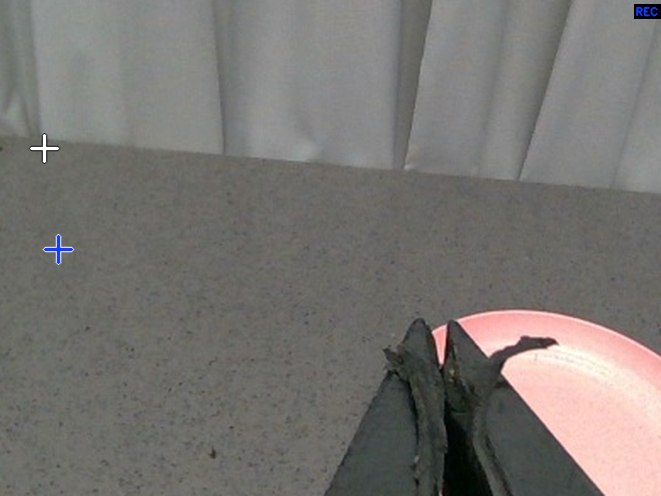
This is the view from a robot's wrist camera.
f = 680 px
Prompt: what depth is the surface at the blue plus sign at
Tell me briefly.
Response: That's 59.6 cm.

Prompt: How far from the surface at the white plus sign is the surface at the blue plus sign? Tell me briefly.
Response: Just about 19.3 cm.

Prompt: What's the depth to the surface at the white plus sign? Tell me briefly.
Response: Depth: 73.8 cm.

